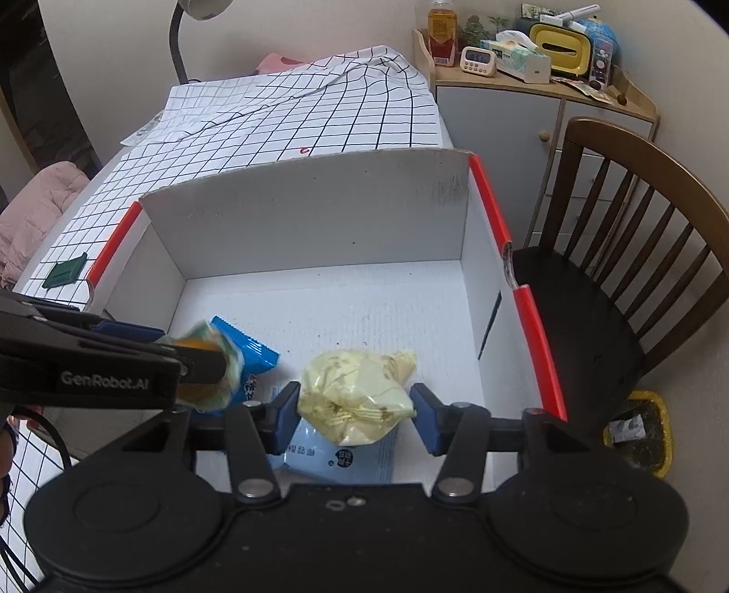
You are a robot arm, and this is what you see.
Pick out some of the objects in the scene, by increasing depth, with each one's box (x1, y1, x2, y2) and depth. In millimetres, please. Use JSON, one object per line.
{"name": "blue snack packet", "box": [283, 419, 396, 485], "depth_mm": 192}
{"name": "blue snack packet", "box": [194, 316, 279, 416], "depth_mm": 222}
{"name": "white cardboard box", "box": [92, 149, 563, 489], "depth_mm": 289}
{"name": "tissue pack", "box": [481, 40, 551, 84], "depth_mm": 527}
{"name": "dark wooden chair", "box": [513, 118, 729, 433], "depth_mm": 529}
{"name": "white digital timer", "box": [460, 47, 497, 77], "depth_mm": 552}
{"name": "white wooden cabinet", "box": [413, 30, 658, 258], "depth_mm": 614}

